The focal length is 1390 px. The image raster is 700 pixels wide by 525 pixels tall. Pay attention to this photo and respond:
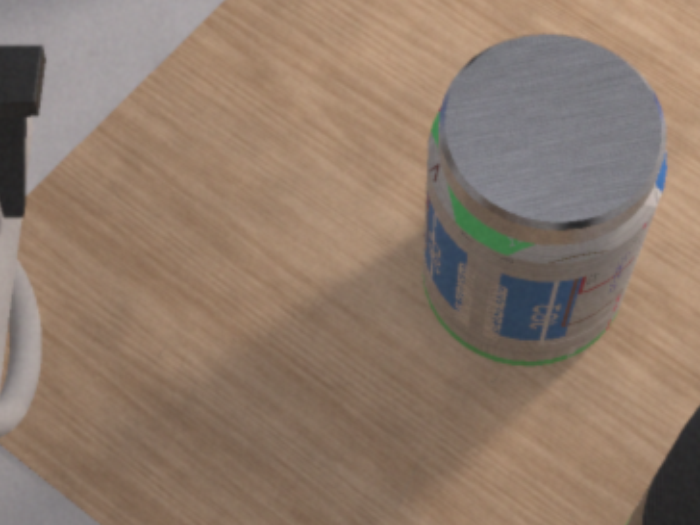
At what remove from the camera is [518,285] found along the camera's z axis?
477 mm

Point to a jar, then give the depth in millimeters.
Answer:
(539, 197), 446 millimeters

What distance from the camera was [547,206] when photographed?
44.4 centimetres

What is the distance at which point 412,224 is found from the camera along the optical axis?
578 millimetres

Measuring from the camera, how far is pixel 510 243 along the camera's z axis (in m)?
0.46

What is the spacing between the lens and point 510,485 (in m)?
0.53

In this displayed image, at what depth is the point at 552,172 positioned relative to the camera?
45.0cm

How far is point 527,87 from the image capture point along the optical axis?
0.46 meters
